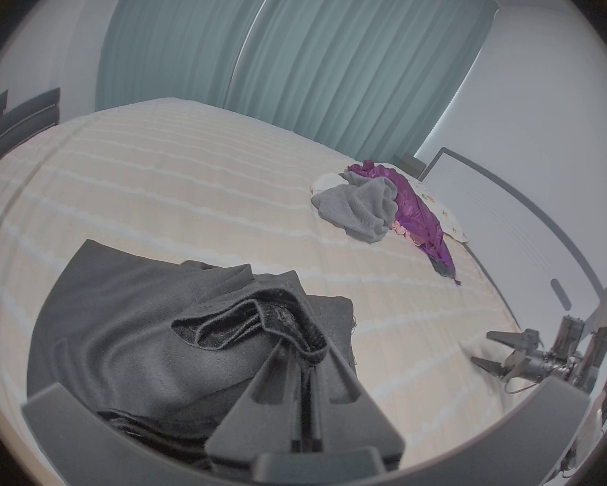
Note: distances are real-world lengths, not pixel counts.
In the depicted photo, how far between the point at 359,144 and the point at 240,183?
1433 millimetres

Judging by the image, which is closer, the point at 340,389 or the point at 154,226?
the point at 340,389

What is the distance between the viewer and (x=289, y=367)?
0.209 ft

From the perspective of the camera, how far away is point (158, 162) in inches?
10.90

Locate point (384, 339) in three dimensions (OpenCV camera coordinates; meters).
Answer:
(0.105, 0.125, 0.199)

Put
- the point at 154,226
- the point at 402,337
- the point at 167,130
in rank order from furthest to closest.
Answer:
the point at 167,130
the point at 402,337
the point at 154,226

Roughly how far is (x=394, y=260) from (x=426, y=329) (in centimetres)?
15.6

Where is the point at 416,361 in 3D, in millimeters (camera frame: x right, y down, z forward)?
(156, 163, 187)

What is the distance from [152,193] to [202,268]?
17.5 cm

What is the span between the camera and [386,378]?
160mm

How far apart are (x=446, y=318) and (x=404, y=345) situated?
0.575ft

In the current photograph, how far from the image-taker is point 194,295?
134 millimetres

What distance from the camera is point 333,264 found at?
265 millimetres

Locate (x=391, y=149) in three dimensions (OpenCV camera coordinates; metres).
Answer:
(0.812, -0.875, 1.422)

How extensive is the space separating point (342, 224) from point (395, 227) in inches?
9.56

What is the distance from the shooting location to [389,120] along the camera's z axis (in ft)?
4.043

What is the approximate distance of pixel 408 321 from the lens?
0.238 meters

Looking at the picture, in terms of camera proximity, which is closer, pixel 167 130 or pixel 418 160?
pixel 167 130

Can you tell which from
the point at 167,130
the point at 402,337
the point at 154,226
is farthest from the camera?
the point at 167,130

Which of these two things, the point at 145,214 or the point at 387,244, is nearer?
the point at 145,214

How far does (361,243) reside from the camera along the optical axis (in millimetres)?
344

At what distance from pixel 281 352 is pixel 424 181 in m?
1.577

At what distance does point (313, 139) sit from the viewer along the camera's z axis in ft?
4.466
